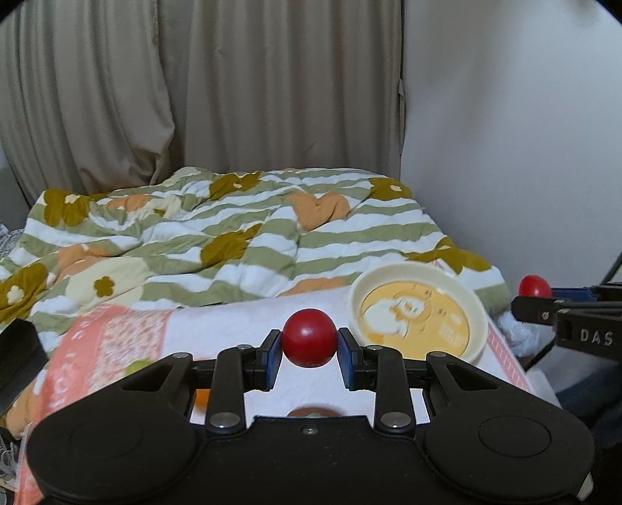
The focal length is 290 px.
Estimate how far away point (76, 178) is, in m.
1.06
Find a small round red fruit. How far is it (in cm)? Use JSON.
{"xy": [310, 333], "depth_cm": 13.8}
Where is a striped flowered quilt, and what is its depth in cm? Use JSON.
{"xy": [201, 237], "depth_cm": 84.1}
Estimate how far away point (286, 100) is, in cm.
116.9
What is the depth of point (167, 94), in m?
0.96
